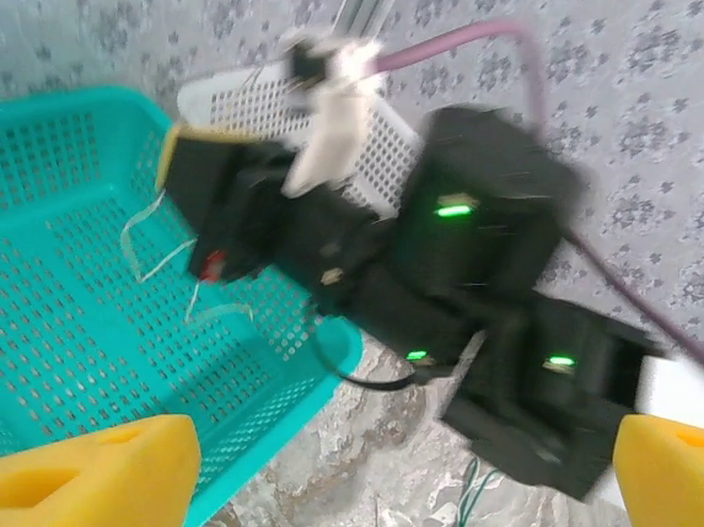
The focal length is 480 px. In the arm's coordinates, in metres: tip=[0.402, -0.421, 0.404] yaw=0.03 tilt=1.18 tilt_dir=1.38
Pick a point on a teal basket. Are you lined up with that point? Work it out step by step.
Teal basket: pixel (100, 347)
Where the gripper would land, going straight down: below the image
Error right in the image ≈ -0.109 m
Error up in the image ≈ 0.171 m
Image right, in the arm's axes = (cos(yaw), sin(yaw)) = (cos(0.03), sin(0.03)) = (1.000, 0.030)
Image up, in the arm's axes = (-sin(yaw), cos(yaw)) = (-0.030, 1.000)
Move = error right × image right + error up × image up = -0.109 × (1.000, 0.030) + 0.171 × (-0.030, 1.000) = (-0.114, 0.168) m
Goal = tip + move = (0.402, -0.421) + (-0.114, 0.168) = (0.288, -0.253) m
Length of the move = √((-0.114)² + 0.168²) = 0.203 m
Lined up (within 0.02 m)? 0.203 ≥ 0.02, so no
